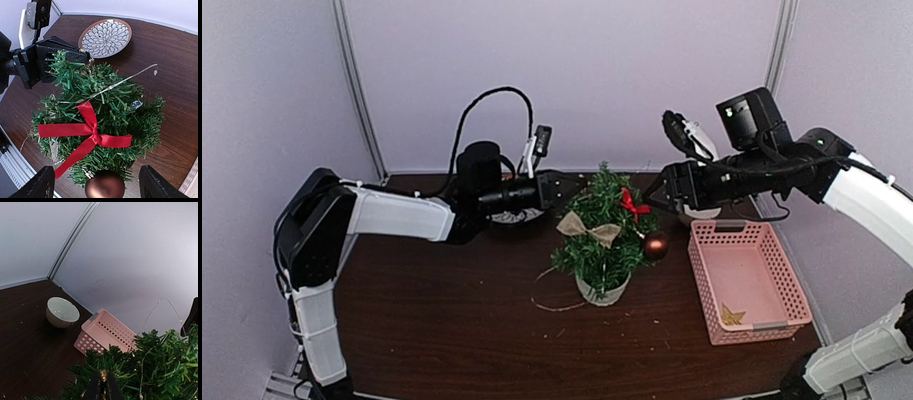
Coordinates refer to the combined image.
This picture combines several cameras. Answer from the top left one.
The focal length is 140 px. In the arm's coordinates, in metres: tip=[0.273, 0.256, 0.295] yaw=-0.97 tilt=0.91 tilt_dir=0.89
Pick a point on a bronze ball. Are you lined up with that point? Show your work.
Bronze ball: pixel (105, 188)
Spot straight below the gripper: (118, 168)
Offset right in the picture ~ -0.011 m
Offset up in the picture ~ -0.021 m
Picture right, in the arm's axes = (cos(yaw), sin(yaw)) = (cos(-0.97), sin(-0.97)) = (0.565, -0.825)
Picture up, in the arm's axes = (-sin(yaw), cos(yaw)) = (0.825, 0.565)
Move = offset right * picture right + offset up * picture up = -0.011 * (0.565, -0.825) + (-0.021) * (0.825, 0.565) = (-0.024, -0.003) m
New position = tip + move = (0.273, 0.256) + (-0.024, -0.003) = (0.249, 0.253) m
Length of the move = sqrt((-0.024)**2 + (-0.003)**2) = 0.024 m
Lined up (within 0.02 m)? 0.024 >= 0.02, so no
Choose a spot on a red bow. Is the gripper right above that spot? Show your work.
Red bow: pixel (92, 131)
Spot straight below the gripper: (118, 168)
Offset right in the picture ~ -0.016 m
Offset up in the picture ~ 0.040 m
Picture right, in the arm's axes = (cos(yaw), sin(yaw)) = (cos(-0.97), sin(-0.97)) = (0.565, -0.825)
Picture up, in the arm's axes = (-sin(yaw), cos(yaw)) = (0.825, 0.565)
Move = offset right * picture right + offset up * picture up = -0.016 * (0.565, -0.825) + 0.040 * (0.825, 0.565) = (0.024, 0.036) m
New position = tip + move = (0.273, 0.256) + (0.024, 0.036) = (0.297, 0.292) m
Length of the move = sqrt(0.024**2 + 0.036**2) = 0.043 m
Lined up (within 0.02 m)? 0.043 >= 0.02, so no
